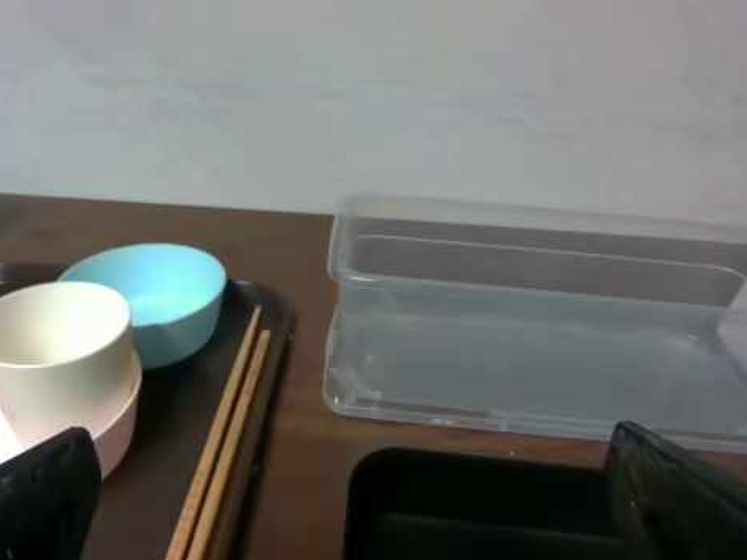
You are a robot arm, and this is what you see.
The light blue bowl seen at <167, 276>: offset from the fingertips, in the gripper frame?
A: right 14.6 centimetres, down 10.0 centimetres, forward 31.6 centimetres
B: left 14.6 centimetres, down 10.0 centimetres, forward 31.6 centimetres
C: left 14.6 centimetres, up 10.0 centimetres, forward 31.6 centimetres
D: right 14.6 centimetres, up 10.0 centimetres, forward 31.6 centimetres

B: left 14.6 centimetres, down 10.0 centimetres, forward 31.6 centimetres

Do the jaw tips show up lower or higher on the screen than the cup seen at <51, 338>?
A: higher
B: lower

B: lower

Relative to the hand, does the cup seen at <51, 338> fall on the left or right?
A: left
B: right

A: left

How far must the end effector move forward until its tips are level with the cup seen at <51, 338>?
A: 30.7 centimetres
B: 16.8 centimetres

B: 16.8 centimetres

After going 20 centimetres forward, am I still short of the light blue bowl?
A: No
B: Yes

B: Yes

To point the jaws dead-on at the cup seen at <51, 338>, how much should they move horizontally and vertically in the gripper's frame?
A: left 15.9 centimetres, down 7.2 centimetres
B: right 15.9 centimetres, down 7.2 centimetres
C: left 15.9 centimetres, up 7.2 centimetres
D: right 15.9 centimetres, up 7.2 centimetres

A: left 15.9 centimetres, down 7.2 centimetres

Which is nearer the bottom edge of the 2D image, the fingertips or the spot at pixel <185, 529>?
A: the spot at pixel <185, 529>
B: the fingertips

A: the spot at pixel <185, 529>

